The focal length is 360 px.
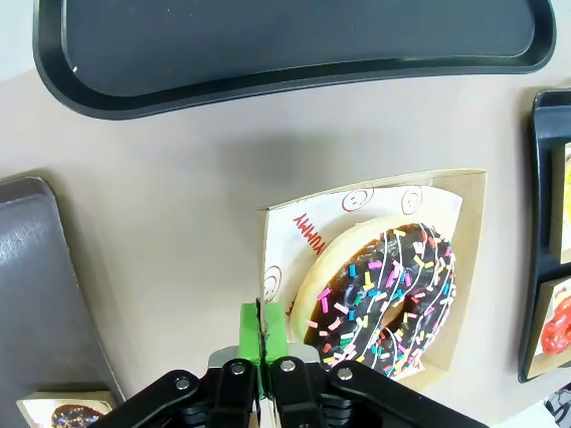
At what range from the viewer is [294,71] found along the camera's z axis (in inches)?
11.75

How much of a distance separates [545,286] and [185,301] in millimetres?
417

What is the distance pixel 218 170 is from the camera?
0.312 metres

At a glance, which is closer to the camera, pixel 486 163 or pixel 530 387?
pixel 486 163

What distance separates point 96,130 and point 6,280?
0.193 metres

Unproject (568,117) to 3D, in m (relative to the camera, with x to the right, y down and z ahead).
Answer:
(0.356, -0.120, 0.346)

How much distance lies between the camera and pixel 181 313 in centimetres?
33.5

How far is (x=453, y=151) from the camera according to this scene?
0.337 meters

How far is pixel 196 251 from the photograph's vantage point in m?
0.324

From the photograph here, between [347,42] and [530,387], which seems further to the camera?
[530,387]

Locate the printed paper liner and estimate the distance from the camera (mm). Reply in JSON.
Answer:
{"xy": [305, 243], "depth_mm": 149}

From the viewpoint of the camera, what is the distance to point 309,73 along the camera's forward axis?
11.75 inches

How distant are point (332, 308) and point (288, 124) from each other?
0.202 meters

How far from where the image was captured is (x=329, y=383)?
95 millimetres

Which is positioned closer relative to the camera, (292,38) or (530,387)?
(292,38)

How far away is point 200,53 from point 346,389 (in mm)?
284

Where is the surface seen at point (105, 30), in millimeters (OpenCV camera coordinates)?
(-160, -164, 268)

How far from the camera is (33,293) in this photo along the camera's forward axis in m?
0.307
